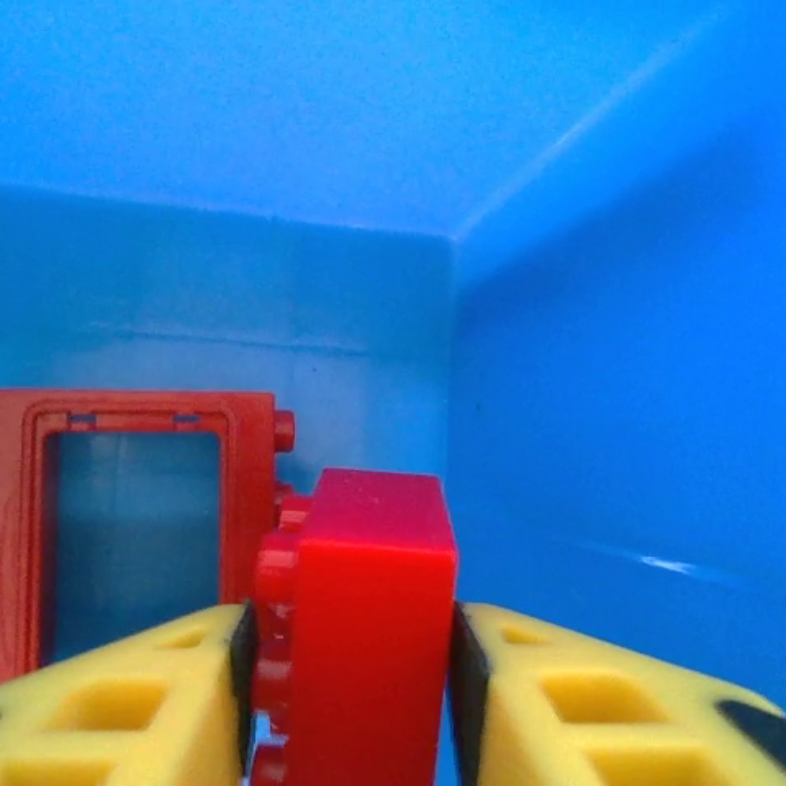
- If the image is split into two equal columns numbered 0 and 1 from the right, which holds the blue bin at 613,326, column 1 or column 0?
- column 0
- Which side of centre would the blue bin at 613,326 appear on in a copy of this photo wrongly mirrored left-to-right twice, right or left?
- right
